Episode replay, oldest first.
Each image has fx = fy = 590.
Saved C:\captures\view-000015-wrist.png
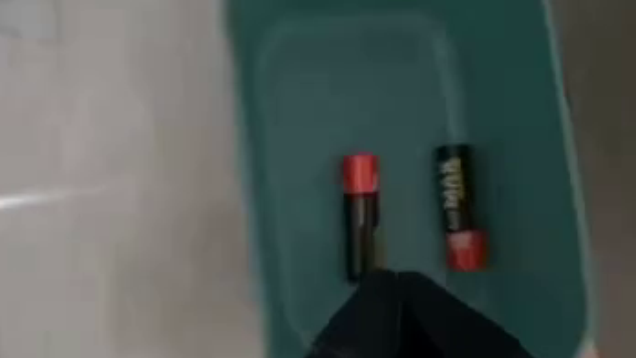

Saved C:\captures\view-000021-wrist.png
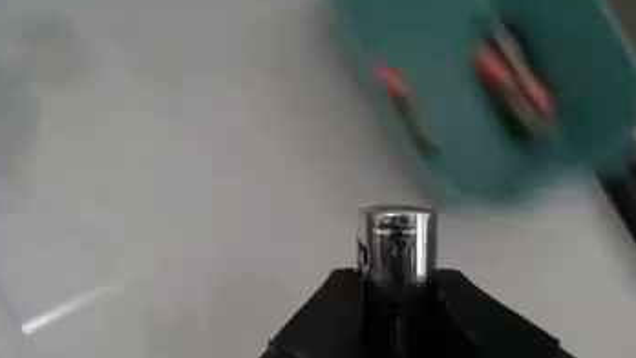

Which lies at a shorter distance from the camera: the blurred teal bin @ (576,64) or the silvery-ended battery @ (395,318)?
silvery-ended battery

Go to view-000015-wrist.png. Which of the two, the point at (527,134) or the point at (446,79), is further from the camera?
point at (446,79)

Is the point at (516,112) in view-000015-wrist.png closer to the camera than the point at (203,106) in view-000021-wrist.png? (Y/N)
Y.

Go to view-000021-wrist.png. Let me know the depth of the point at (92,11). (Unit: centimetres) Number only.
28.8

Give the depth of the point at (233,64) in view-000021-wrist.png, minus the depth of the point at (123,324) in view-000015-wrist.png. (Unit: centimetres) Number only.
7.6

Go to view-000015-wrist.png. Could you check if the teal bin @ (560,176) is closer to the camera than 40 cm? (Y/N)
Y.

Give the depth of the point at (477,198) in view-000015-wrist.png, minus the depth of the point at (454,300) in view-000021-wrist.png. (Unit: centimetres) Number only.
13.6

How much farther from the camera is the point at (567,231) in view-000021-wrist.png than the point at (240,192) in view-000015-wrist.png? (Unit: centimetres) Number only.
6.8

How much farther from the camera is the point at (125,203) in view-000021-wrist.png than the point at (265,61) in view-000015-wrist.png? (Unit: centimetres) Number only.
4.3

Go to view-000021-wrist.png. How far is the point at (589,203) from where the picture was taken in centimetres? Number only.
29.9

